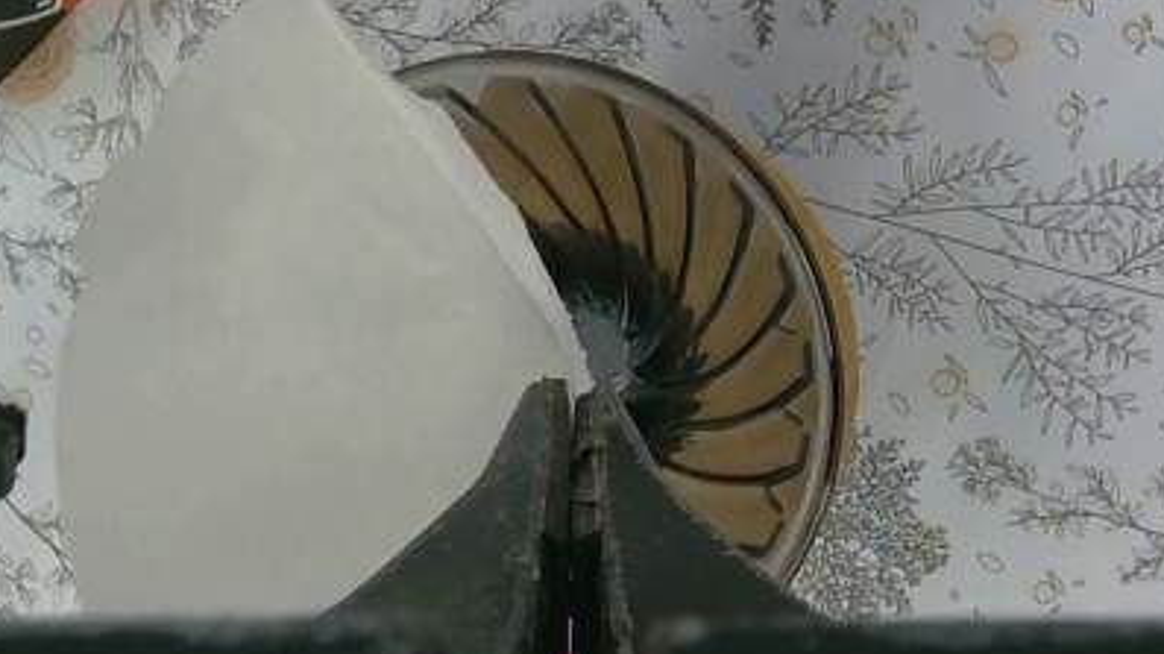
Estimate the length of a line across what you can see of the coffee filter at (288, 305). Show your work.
Real size ~ 7.5 cm
Opposite edges: (62, 506), (468, 147)
Size in the image = sqrt((468 - 62)**2 + (506 - 147)**2) = 542 px
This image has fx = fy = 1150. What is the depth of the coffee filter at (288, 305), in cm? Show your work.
Depth = focal length * real size / size in the image = 1150 * 7.5 / 542 = 15.9 cm
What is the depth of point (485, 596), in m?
0.08
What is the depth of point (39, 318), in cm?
38.6
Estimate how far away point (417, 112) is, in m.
0.16
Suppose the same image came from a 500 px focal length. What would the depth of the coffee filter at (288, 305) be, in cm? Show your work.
Depth = focal length * real size / size in the image = 500 * 7.5 / 542 = 6.9 cm
